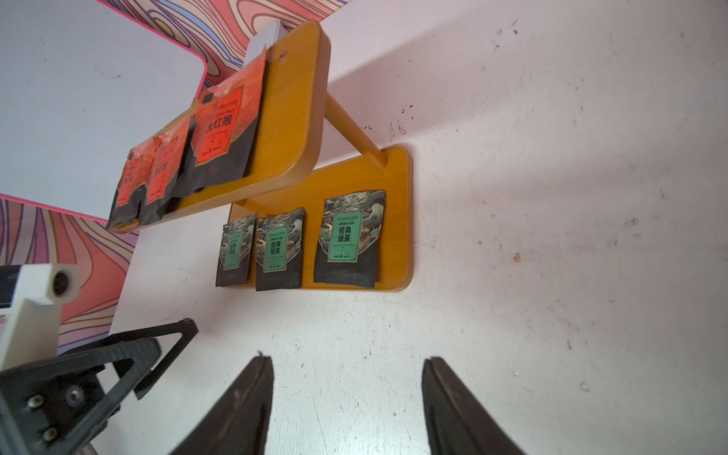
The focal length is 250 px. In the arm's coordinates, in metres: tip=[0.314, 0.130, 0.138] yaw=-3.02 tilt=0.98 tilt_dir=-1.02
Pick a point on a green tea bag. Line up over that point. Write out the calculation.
Green tea bag: at (347, 248)
Going straight down, the gripper lands at: (440, 356)
Error right in the picture ≈ -0.073 m
Error up in the picture ≈ 0.087 m
Picture right, in the arm's axes = (cos(yaw), sin(yaw)) = (cos(-3.02), sin(-3.02)) = (-0.993, -0.121)
Picture up, in the arm's axes = (-sin(yaw), cos(yaw)) = (0.121, -0.993)
Move = error right * picture right + error up * picture up = -0.073 * (-0.993, -0.121) + 0.087 * (0.121, -0.993) = (0.083, -0.078) m
Target = tip + move = (0.314, 0.130) + (0.083, -0.078) = (0.397, 0.052) m
Distance to move = sqrt(0.083^2 + (-0.078)^2) = 0.114 m
Lined up before the move (within 0.02 m)? 0.114 >= 0.02, so no
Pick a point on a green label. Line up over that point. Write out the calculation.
Green label: at (347, 220)
Going straight down, the gripper lands at: (440, 356)
Error right in the picture ≈ -0.074 m
Error up in the picture ≈ 0.117 m
Picture right, in the arm's axes = (cos(yaw), sin(yaw)) = (cos(-3.02), sin(-3.02)) = (-0.993, -0.121)
Picture up, in the arm's axes = (-sin(yaw), cos(yaw)) = (0.121, -0.993)
Move = error right * picture right + error up * picture up = -0.074 * (-0.993, -0.121) + 0.117 * (0.121, -0.993) = (0.088, -0.107) m
Target = tip + move = (0.314, 0.130) + (0.088, -0.107) = (0.402, 0.023) m
Distance to move = sqrt(0.088^2 + (-0.107)^2) = 0.139 m
Lined up before the move (within 0.02 m)? 0.139 >= 0.02, so no
